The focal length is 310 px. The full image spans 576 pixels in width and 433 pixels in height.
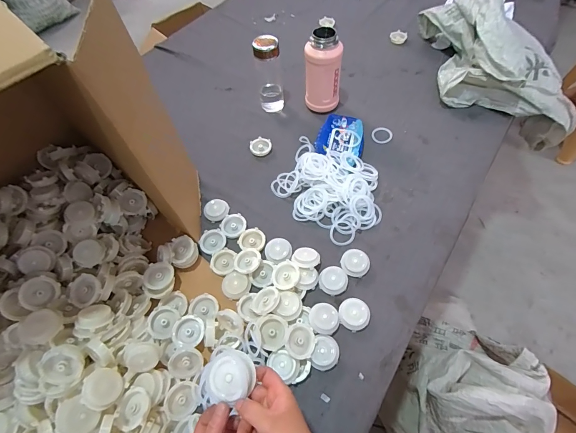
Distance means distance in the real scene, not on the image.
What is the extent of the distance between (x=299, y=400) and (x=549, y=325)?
129.4 cm

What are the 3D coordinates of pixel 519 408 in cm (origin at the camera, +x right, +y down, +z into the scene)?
(43.9, 36.2, 59.1)

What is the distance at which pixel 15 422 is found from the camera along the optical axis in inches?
19.30

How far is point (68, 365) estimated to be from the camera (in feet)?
1.643

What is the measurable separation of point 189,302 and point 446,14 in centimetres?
112.6

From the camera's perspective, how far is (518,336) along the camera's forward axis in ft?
4.158

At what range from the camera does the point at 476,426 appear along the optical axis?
0.653 meters

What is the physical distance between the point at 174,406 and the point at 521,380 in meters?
0.714

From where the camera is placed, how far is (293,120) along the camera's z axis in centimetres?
93.0

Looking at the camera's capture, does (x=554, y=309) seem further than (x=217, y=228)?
Yes

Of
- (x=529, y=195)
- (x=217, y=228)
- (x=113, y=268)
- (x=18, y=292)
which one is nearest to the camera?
(x=18, y=292)

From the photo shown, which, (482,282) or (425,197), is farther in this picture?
(482,282)

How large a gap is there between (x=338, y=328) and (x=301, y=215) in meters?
0.265

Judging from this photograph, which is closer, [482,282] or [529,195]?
[482,282]

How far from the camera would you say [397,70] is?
3.351 ft

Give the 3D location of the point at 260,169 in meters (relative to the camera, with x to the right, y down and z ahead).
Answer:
(-0.074, -0.127, 0.838)

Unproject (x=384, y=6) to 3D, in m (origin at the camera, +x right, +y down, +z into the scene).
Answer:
(0.391, -0.851, 1.242)

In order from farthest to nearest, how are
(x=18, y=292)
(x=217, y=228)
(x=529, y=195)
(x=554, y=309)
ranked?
(x=529, y=195) > (x=554, y=309) > (x=217, y=228) > (x=18, y=292)

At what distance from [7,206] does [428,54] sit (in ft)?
4.122

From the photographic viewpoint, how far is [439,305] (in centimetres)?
116.0

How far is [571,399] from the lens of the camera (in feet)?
3.486

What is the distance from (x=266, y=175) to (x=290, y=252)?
244mm

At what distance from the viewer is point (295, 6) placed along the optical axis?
1.284 metres
